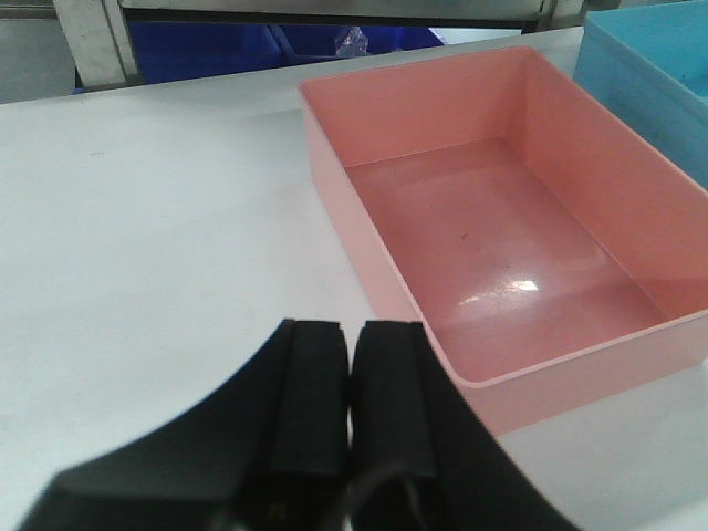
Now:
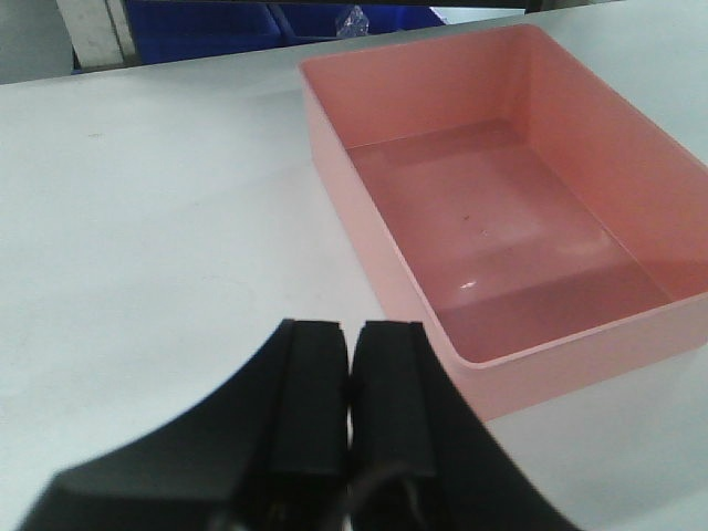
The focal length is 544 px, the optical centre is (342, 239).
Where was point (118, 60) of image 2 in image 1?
[121, 79]
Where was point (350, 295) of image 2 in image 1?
[349, 313]
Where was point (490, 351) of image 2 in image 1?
[489, 369]
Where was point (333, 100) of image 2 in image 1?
[332, 119]
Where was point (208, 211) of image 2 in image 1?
[208, 229]
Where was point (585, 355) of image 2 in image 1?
[583, 373]
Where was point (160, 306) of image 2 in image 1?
[160, 324]
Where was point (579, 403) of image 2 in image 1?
[577, 421]
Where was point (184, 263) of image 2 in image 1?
[183, 281]
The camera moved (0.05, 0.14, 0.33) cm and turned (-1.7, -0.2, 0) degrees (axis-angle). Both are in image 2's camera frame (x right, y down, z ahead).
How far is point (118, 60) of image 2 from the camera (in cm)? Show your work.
Match in image 1: (121, 79)
Lens distortion: small
With the camera's turn undone = (121, 79) rotated by (1.7, 0.2, 0) degrees = (121, 62)
Shift in x = 121 - 118 = 3 px, too small to triangulate
Depth by eye ≈ 56.4 cm
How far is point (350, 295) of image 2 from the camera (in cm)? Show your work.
Match in image 1: (349, 313)
Lens distortion: small
With the camera's turn undone = (349, 313) rotated by (1.7, 0.2, 0) degrees = (351, 297)
Shift in y = 297 - 295 = 2 px, too small to triangulate
Depth by eye ≈ 40.8 cm
